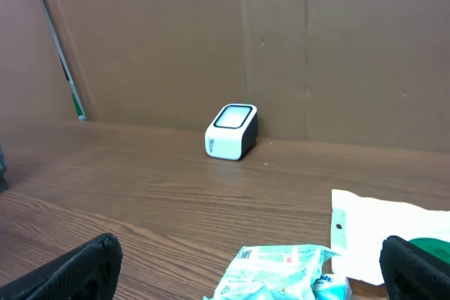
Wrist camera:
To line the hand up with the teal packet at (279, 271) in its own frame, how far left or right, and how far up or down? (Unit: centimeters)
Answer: Go 2.5 cm to the right and 14.4 cm down.
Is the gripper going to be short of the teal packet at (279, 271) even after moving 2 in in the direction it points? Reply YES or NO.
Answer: YES.
